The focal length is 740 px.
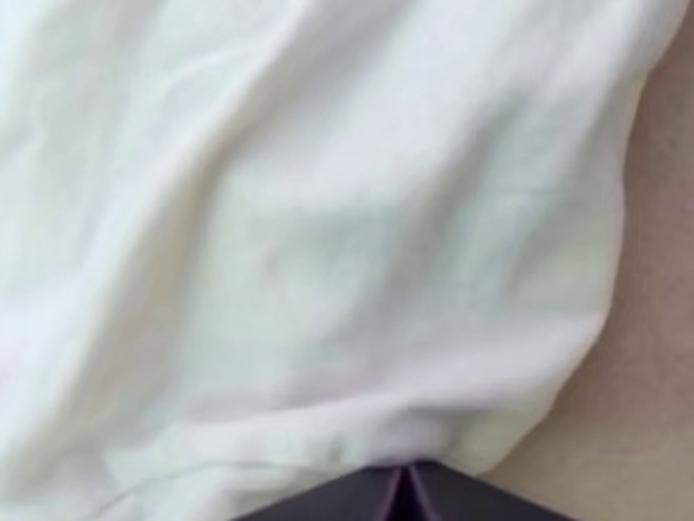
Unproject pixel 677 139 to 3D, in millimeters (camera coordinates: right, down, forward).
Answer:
(49, -19, 101)

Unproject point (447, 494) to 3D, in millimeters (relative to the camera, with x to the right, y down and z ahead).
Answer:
(11, 27, 80)

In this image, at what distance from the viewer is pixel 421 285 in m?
0.099

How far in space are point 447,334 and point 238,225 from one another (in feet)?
0.110

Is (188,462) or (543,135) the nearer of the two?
(543,135)

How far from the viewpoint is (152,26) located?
0.111 meters

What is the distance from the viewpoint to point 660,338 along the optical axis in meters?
0.109

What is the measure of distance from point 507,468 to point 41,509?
8.9 centimetres

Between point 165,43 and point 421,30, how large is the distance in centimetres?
4.2

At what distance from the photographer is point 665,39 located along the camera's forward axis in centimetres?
8.3

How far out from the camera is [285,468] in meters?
0.107

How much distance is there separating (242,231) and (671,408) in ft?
0.243

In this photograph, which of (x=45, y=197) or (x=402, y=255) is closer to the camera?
(x=402, y=255)

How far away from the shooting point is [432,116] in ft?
0.300

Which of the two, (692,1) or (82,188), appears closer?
(692,1)

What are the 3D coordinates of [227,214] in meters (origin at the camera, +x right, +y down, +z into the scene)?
(-0.017, -0.007, 0.105)

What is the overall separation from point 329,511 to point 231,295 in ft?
0.135

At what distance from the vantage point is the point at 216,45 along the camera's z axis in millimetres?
106

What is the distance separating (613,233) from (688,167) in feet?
0.069

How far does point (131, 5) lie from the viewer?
0.110 m

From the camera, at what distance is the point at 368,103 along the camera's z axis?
96 mm
